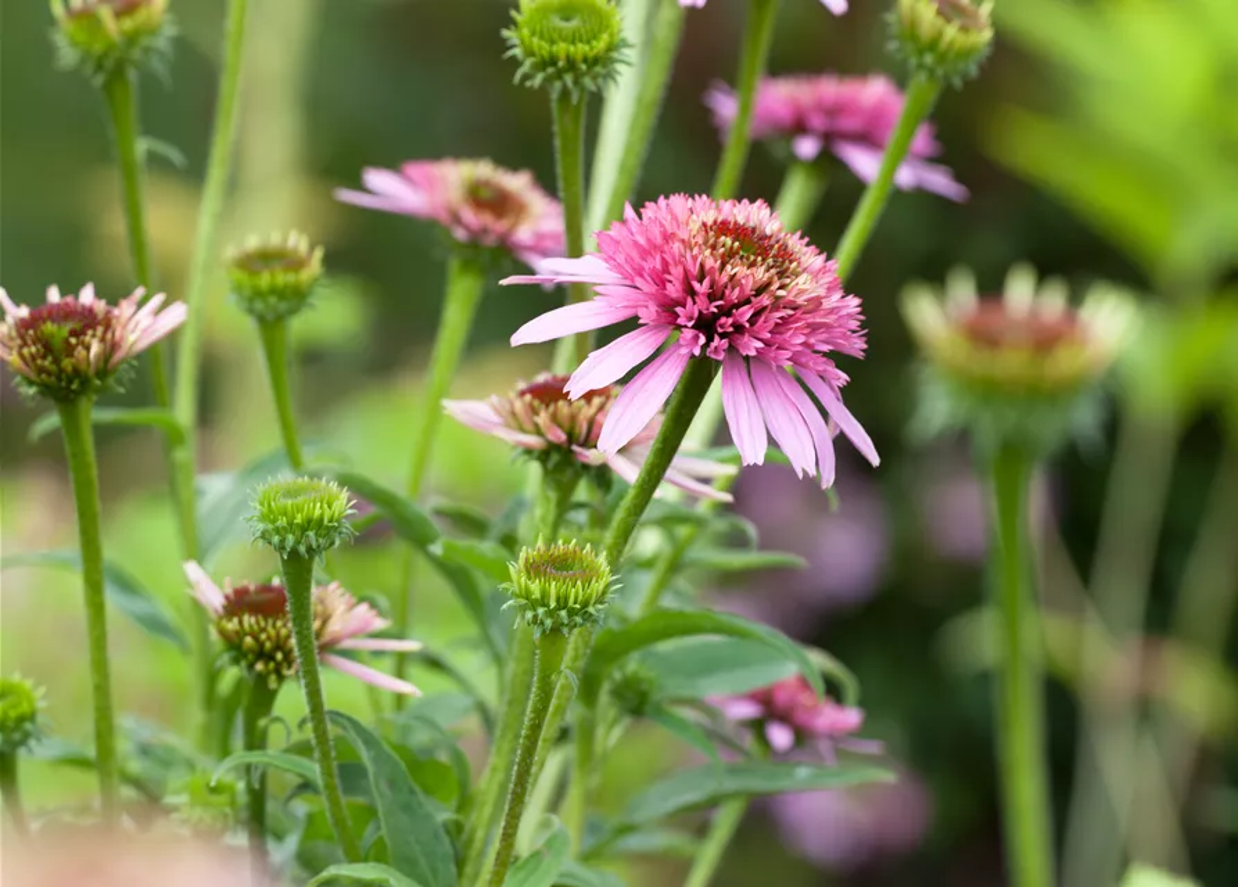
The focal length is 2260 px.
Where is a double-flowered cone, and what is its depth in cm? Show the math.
Position in the image: (714, 319)
Endpoints: (548, 261), (875, 449)
Apparent size = √((875 − 548)² + (449 − 261)²) = 377 px
Physical size ≈ 8.4 cm
Distance = focal length × physical size / apparent size = 2260 × 8.4 / 377 = 50.4 cm
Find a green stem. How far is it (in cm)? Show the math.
Position in the image: (94, 598)
Endpoints: (74, 402), (111, 822)
Apparent size = √((111 − 74)² + (822 − 402)²) = 422 px
Physical size ≈ 10.1 cm
Distance = focal length × physical size / apparent size = 2260 × 10.1 / 422 = 54.1 cm
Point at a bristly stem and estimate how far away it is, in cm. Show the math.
Position in the image: (430, 405)
Endpoints: (397, 704), (463, 251)
Apparent size = √((463 − 397)² + (704 − 251)²) = 458 px
Physical size ≈ 13.0 cm
Distance = focal length × physical size / apparent size = 2260 × 13.0 / 458 = 64.1 cm
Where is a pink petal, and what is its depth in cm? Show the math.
Position in the image: (571, 320)
Endpoints: (512, 336), (634, 306)
Apparent size = √((634 − 512)² + (336 − 306)²) = 126 px
Physical size ≈ 2.8 cm
Distance = focal length × physical size / apparent size = 2260 × 2.8 / 126 = 50.2 cm
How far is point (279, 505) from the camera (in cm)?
48.8
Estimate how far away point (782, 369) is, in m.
0.511
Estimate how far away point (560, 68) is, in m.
0.562
